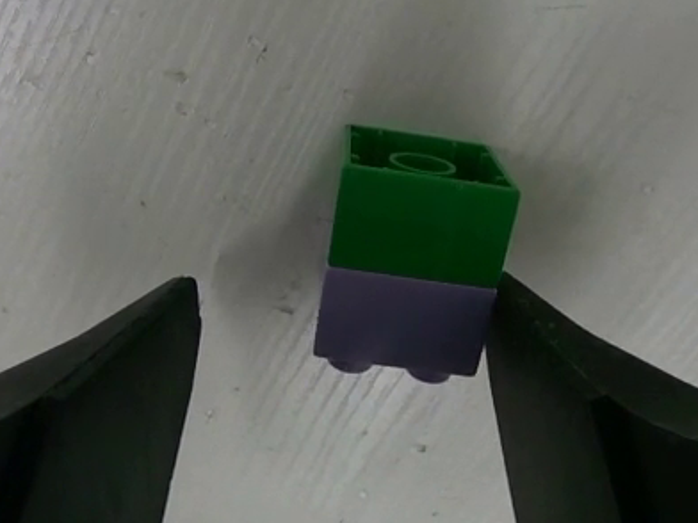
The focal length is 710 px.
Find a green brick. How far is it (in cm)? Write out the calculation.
Position in the image: (426, 203)
Endpoints: (339, 195), (513, 220)
Size in pixels = √((513 - 339)² + (220 - 195)²) = 176 px
Physical size ≈ 3.1 cm
Depth = focal length × physical size / size in pixels = 710 × 3.1 / 176 = 12.5 cm
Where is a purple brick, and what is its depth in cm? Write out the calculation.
Position in the image: (422, 328)
Endpoints: (319, 316), (485, 338)
Size in pixels = √((485 - 319)² + (338 - 316)²) = 167 px
Physical size ≈ 3.1 cm
Depth = focal length × physical size / size in pixels = 710 × 3.1 / 167 = 13.2 cm
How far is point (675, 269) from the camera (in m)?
0.162
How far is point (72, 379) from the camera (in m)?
0.091
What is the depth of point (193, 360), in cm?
14.5
